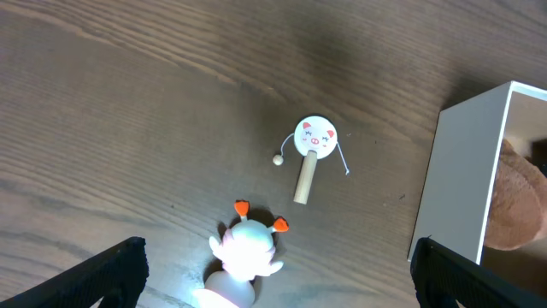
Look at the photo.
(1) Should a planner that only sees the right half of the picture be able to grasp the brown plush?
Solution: Yes
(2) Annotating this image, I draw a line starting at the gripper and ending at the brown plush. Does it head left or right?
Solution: Right
